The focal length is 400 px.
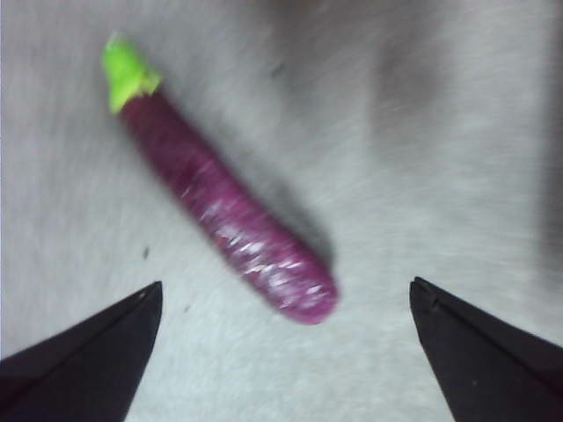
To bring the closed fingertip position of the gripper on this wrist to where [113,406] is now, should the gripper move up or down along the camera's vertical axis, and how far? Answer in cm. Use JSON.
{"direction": "down", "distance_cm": 2.2}

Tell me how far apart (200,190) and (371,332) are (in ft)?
0.465

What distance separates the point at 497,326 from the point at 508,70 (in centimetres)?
19.0

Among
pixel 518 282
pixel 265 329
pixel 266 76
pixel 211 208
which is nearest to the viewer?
pixel 211 208

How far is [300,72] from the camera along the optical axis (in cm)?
21.5

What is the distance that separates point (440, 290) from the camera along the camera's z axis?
120 mm

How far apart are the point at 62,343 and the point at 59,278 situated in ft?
0.474

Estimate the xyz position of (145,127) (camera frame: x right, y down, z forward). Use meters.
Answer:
(-0.065, -0.039, 0.184)

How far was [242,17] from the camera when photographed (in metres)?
0.207

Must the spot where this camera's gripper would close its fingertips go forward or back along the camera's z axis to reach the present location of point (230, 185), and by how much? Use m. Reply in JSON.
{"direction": "forward", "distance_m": 0.054}

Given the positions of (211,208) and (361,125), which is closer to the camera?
(211,208)

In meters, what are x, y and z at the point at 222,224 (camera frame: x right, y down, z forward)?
(-0.031, 0.006, 0.185)

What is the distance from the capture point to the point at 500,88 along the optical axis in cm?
23.3

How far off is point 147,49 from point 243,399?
0.205 meters

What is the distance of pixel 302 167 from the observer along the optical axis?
8.82 inches

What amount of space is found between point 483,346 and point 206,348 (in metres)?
0.176

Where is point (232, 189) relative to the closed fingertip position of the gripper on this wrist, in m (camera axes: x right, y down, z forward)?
(-0.026, -0.037, 0.054)

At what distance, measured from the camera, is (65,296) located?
0.217m

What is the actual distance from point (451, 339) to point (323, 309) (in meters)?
0.100

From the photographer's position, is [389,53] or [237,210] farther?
[389,53]

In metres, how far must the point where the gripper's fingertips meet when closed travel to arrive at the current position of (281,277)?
0.059

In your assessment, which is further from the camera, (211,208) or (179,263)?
(179,263)

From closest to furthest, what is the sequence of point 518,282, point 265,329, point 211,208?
1. point 211,208
2. point 265,329
3. point 518,282

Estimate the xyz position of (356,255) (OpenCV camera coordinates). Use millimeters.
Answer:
(41, 26, 238)

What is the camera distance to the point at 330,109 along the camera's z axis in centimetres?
22.1

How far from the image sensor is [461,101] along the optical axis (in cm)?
23.1

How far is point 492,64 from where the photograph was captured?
0.230m
